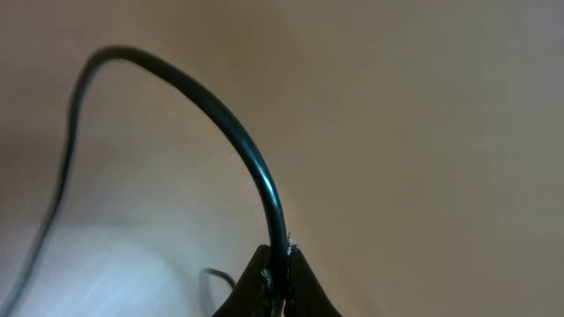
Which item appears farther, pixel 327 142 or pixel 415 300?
pixel 415 300

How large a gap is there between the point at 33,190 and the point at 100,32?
0.671 feet

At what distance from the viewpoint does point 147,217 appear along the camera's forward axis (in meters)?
0.346

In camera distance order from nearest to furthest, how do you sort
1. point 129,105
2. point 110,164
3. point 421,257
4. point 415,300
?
point 110,164 < point 129,105 < point 421,257 < point 415,300

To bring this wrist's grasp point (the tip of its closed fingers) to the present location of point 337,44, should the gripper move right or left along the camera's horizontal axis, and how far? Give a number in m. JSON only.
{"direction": "right", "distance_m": 0.057}

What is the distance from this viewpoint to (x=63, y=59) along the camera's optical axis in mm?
322

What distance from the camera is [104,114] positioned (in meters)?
0.338

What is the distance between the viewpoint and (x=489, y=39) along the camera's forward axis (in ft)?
0.983

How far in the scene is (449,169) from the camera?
0.314m

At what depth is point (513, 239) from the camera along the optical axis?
0.316m

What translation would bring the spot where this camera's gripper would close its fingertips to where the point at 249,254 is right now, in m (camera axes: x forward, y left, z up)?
(0.335, 0.049, -0.110)

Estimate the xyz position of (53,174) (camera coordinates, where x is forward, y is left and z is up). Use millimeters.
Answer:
(293, 238, -16)

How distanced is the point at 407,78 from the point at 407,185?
12.5cm

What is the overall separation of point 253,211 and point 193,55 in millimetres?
241

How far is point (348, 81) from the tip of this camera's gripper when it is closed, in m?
0.258

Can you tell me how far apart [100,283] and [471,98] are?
1.385 feet

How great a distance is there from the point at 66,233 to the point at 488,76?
470 millimetres

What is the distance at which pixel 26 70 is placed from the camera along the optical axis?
0.976ft

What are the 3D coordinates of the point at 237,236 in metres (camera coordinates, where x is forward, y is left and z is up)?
(0.422, 0.067, -0.114)

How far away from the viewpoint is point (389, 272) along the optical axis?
44.1 centimetres

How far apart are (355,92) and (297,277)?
27.8cm

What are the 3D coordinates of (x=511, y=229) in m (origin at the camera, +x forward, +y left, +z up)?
(0.311, -0.251, -0.077)

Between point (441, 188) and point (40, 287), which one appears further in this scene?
point (441, 188)

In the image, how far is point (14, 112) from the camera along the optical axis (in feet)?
0.930

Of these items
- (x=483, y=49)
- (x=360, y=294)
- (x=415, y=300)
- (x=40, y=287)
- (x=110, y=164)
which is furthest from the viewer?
(x=360, y=294)

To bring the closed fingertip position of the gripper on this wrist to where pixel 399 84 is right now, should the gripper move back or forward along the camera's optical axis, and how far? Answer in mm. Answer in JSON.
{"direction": "forward", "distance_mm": 203}

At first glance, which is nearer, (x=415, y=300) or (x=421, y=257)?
(x=421, y=257)
